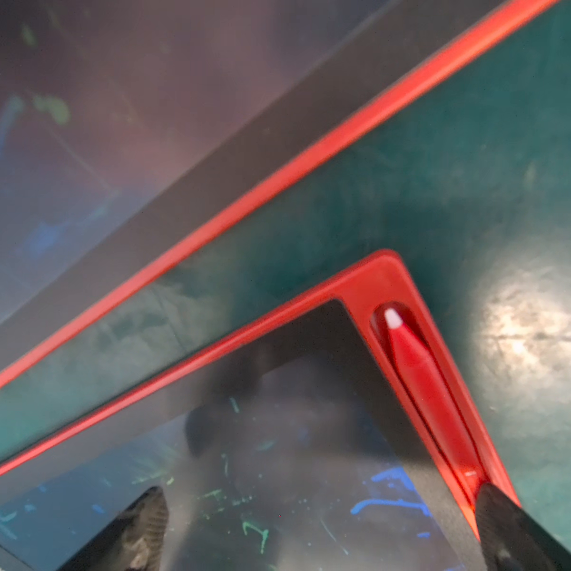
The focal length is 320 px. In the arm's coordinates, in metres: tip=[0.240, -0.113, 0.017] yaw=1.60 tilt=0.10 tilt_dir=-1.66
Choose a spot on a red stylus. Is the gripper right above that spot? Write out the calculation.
Red stylus: at (423, 375)
Going straight down, the gripper lands at: (322, 479)
Error right in the picture ≈ 0.025 m
Error up in the picture ≈ 0.039 m
Picture right, in the arm's axes = (cos(yaw), sin(yaw)) = (cos(1.60), sin(1.60)) = (-0.029, 1.000)
Picture up, in the arm's axes = (-sin(yaw), cos(yaw)) = (-1.000, -0.029)
Move = error right * picture right + error up * picture up = 0.025 * (-0.029, 1.000) + 0.039 * (-1.000, -0.029) = (-0.040, 0.024) m
Goal = tip + move = (0.240, -0.113) + (-0.040, 0.024) = (0.200, -0.089) m
Length of the move = sqrt((-0.040)^2 + 0.024^2) = 0.047 m
Lined up (within 0.02 m)? 0.047 >= 0.02, so no
